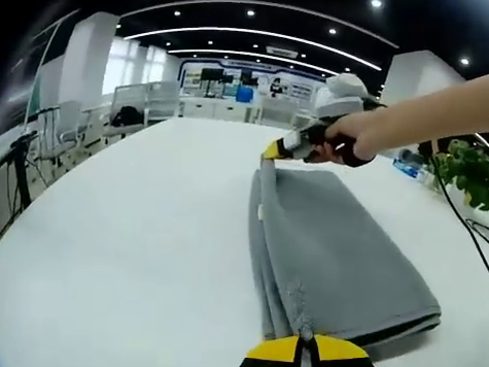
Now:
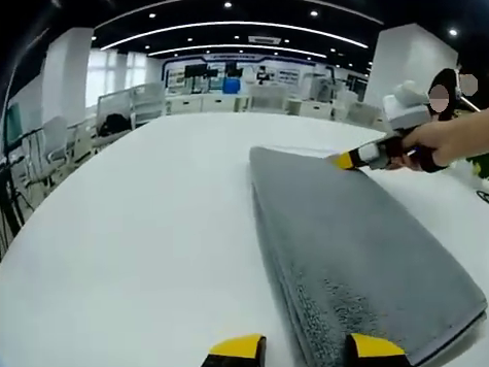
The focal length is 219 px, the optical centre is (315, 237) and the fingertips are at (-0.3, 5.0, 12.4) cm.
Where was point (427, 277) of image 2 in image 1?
[382, 281]
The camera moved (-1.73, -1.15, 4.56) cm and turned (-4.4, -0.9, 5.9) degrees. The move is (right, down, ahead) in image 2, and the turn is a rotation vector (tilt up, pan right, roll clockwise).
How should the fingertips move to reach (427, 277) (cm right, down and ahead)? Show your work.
Same point in image 1: (382, 281)
Lens distortion: too large to triangulate
Depth by eye ≈ 15.3 cm
Right of the camera ≈ 8.8 cm
Down from the camera ≈ 3.2 cm
Offset = (right, down, depth) - fingertips = (8.8, 3.2, 15.3) - (-0.3, 5.0, 12.4) = (9.1, -1.8, 2.9) cm
Between the fingers? no
